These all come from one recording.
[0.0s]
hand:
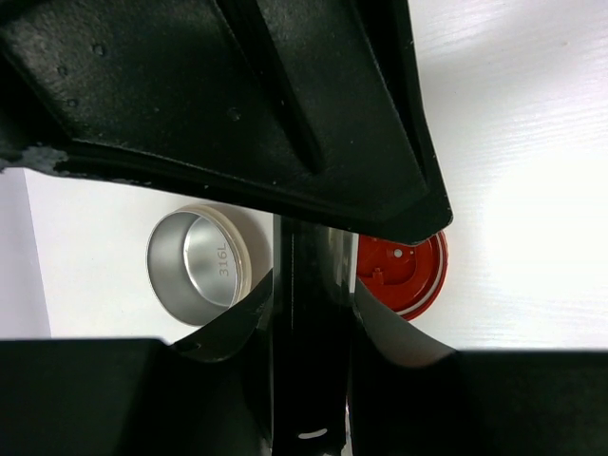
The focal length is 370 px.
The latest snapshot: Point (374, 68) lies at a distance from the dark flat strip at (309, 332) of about 64 millimetres.
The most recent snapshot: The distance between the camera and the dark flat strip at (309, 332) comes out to 95 millimetres.
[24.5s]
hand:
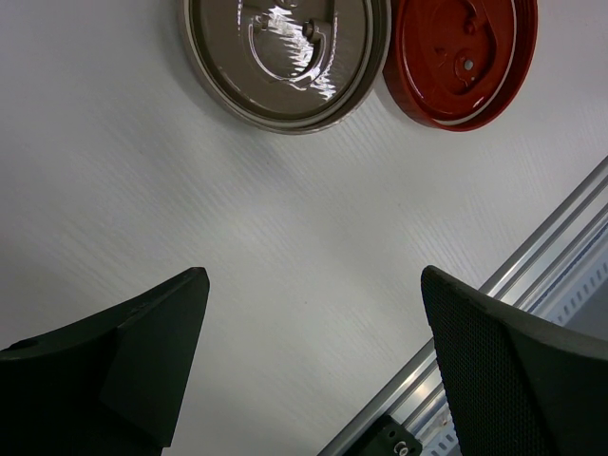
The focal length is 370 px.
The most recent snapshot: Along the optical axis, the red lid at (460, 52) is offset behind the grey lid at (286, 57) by 44 millimetres.
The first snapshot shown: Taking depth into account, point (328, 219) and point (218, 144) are 25 millimetres apart.
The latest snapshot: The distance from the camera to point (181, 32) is 183 millimetres.
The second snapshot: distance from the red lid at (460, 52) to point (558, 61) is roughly 109 millimetres
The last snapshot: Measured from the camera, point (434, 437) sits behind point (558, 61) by 76 millimetres.
